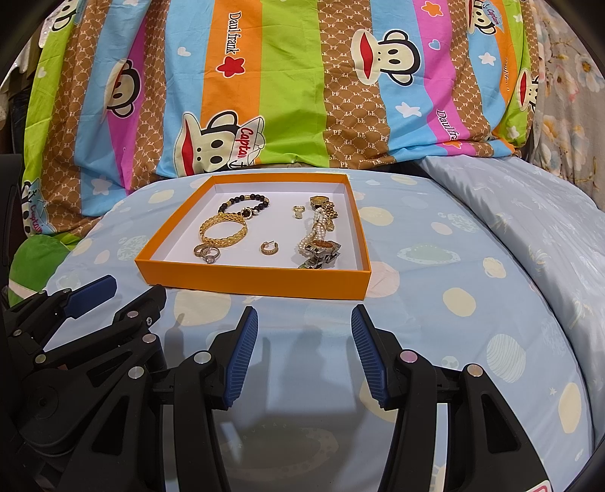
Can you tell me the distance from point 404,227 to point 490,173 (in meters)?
0.33

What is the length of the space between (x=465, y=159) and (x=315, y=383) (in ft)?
1.82

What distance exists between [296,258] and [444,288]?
147 millimetres

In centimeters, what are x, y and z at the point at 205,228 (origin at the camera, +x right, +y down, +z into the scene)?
(-12.0, -3.3, 26.8)

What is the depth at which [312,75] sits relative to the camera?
0.42m

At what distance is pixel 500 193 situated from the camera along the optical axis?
29.4 centimetres

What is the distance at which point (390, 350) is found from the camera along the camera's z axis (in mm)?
79

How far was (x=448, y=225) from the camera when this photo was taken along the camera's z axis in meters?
0.28

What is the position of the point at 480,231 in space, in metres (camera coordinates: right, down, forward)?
(0.253, -0.033, 0.266)

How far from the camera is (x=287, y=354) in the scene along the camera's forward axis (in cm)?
15.0

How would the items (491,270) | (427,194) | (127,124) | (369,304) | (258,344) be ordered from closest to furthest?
1. (258,344)
2. (369,304)
3. (491,270)
4. (427,194)
5. (127,124)

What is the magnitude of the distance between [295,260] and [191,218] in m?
0.16

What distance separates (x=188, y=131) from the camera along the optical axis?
42.6 centimetres

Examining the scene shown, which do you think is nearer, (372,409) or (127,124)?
(372,409)

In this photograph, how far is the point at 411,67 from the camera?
0.42 meters

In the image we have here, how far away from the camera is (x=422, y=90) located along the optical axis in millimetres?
444

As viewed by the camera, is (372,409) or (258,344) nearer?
(372,409)

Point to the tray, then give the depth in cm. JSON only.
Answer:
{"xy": [253, 278], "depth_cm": 17.7}
